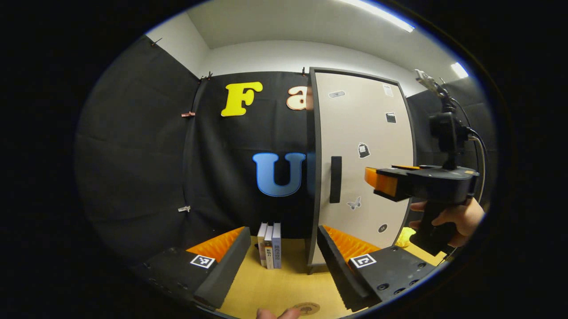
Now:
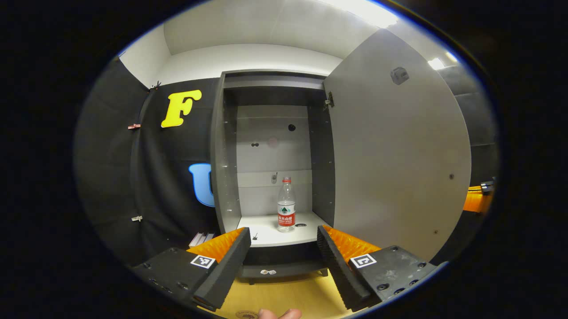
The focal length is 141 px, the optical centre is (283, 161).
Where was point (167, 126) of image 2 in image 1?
[228, 115]
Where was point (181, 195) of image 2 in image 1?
[241, 184]
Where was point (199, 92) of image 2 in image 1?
[259, 84]
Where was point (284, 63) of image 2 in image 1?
[337, 61]
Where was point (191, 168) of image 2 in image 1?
[255, 157]
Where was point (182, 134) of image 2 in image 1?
[243, 124]
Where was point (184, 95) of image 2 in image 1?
[243, 86]
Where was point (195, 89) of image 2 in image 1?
[254, 81]
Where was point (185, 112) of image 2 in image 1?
[247, 102]
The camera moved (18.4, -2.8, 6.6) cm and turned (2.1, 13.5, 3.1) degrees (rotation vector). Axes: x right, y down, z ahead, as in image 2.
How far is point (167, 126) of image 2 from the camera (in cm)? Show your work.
Match in image 1: (228, 115)
Lens distortion: too large to triangulate
Depth by eye ≈ 67.8 cm
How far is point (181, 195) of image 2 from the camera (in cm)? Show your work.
Match in image 1: (241, 184)
Lens distortion: too large to triangulate
Depth by eye ≈ 67.6 cm
